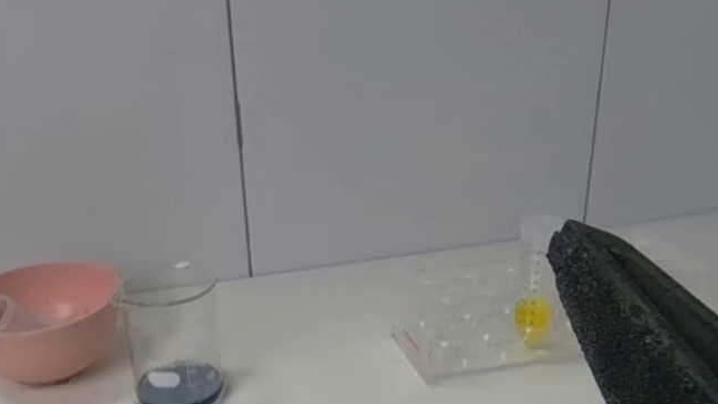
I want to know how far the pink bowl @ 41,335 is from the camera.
0.535 m
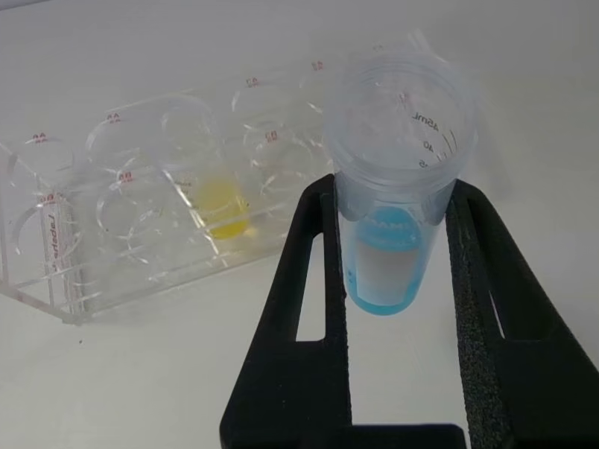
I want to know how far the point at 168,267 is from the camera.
0.301 m
